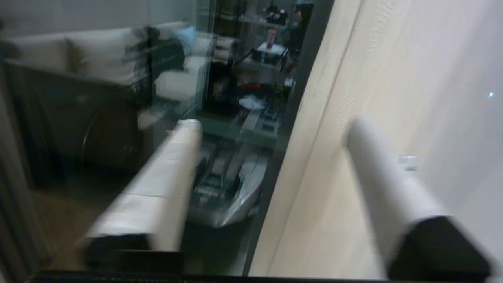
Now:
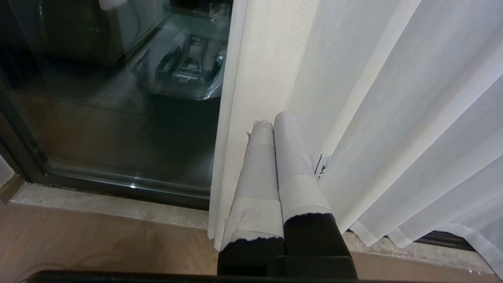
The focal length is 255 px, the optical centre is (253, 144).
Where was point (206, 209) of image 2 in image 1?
out of view
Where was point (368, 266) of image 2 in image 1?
out of view
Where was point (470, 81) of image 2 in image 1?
out of view
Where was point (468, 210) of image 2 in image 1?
out of view
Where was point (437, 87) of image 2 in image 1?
out of view
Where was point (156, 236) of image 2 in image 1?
out of view
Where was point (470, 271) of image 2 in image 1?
out of view
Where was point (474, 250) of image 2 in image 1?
out of view
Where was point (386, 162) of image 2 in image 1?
out of view
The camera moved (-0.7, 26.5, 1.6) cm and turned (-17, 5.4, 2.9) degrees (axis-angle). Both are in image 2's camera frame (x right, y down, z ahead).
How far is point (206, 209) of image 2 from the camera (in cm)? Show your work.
Match in image 1: out of view, so can't triangulate
Depth by eye ≈ 103.1 cm
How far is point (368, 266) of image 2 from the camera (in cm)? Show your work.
Match in image 1: out of view, so can't triangulate
Depth by eye ≈ 100.5 cm
